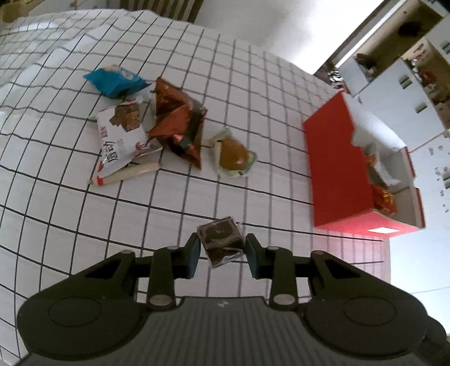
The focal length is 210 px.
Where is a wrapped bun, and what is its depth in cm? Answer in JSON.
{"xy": [233, 157], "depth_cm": 25.7}
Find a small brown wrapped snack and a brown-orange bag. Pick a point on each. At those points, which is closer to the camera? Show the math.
Small brown wrapped snack: pixel (221, 240), depth ≈ 13.8 cm
Brown-orange bag: pixel (177, 126), depth ≈ 21.4 cm
Depths: 13.8 < 21.4
Closer: small brown wrapped snack
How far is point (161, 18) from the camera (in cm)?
34.6
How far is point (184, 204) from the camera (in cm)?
23.8
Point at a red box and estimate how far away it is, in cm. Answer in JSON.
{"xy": [337, 166], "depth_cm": 27.1}
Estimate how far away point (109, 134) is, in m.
0.203
